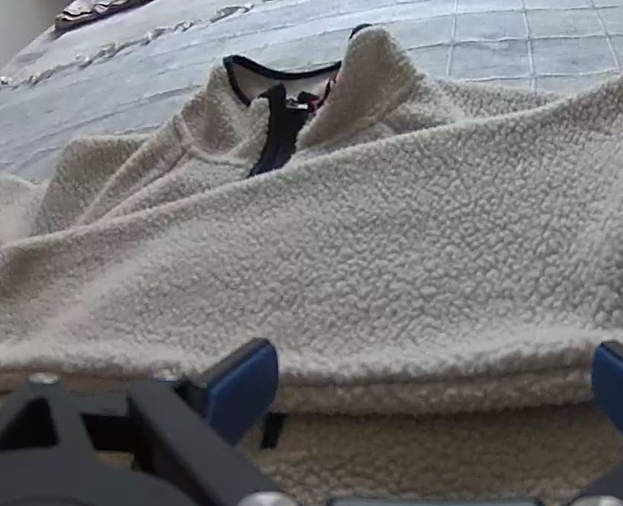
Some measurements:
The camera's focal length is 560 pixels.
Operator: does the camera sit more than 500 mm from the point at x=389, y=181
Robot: no
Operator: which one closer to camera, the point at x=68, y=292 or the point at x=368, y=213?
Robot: the point at x=368, y=213
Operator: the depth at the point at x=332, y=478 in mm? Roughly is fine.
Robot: 207 mm
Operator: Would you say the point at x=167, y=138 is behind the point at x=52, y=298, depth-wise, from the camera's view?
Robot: yes
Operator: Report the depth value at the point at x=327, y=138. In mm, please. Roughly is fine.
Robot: 385 mm
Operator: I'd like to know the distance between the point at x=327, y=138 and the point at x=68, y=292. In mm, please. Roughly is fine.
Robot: 203 mm
